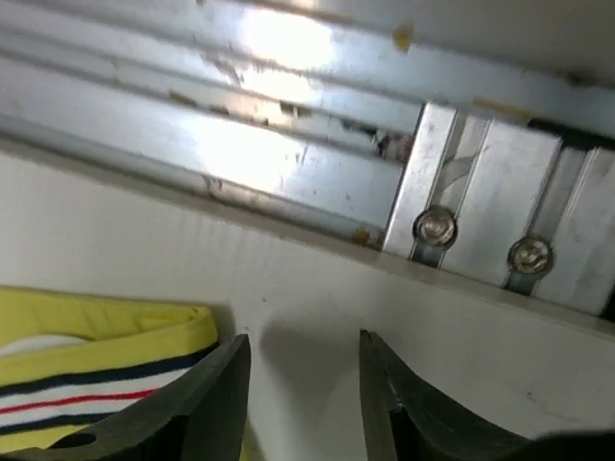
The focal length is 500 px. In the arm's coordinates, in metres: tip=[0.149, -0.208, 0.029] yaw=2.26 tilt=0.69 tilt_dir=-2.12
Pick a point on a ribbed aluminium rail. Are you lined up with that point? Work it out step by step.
Ribbed aluminium rail: at (231, 113)
Spot straight below the gripper: (310, 338)
Gap right in the picture ≈ -0.027 m
Gap up in the picture ≈ 0.068 m
Picture right, in the arm's axes = (cos(yaw), sin(yaw)) = (cos(2.26), sin(2.26)) = (-0.636, 0.772)
Picture up, in the arm's axes = (-sin(yaw), cos(yaw)) = (-0.772, -0.636)
Move = gap right * picture right + gap up * picture up = -0.027 * (-0.636, 0.772) + 0.068 * (-0.772, -0.636) = (-0.035, -0.064) m
New position = tip + move = (0.149, -0.208) + (-0.035, -0.064) = (0.114, -0.272) m
Distance to move = sqrt((-0.035)^2 + (-0.064)^2) = 0.073 m
Lined up (within 0.02 m)? 0.073 >= 0.02, so no
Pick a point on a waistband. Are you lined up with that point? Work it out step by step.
Waistband: at (66, 398)
Spot straight below the gripper: (310, 338)
Gap right in the picture ≈ -0.086 m
Gap up in the picture ≈ -0.025 m
Picture right, in the arm's axes = (cos(yaw), sin(yaw)) = (cos(2.26), sin(2.26)) = (-0.636, 0.772)
Picture up, in the arm's axes = (-sin(yaw), cos(yaw)) = (-0.772, -0.636)
Move = gap right * picture right + gap up * picture up = -0.086 * (-0.636, 0.772) + (-0.025) * (-0.772, -0.636) = (0.074, -0.050) m
New position = tip + move = (0.149, -0.208) + (0.074, -0.050) = (0.223, -0.258) m
Distance to move = sqrt(0.074^2 + (-0.050)^2) = 0.089 m
Lined up (within 0.02 m)? 0.089 >= 0.02, so no
